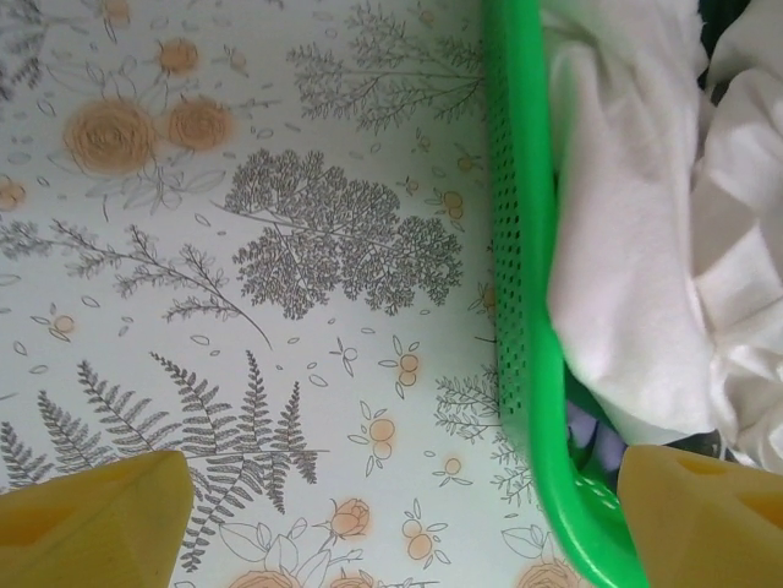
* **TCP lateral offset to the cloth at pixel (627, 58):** 3.3 inches right
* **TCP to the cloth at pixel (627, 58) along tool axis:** 5.0 inches
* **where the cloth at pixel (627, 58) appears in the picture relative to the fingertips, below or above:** above
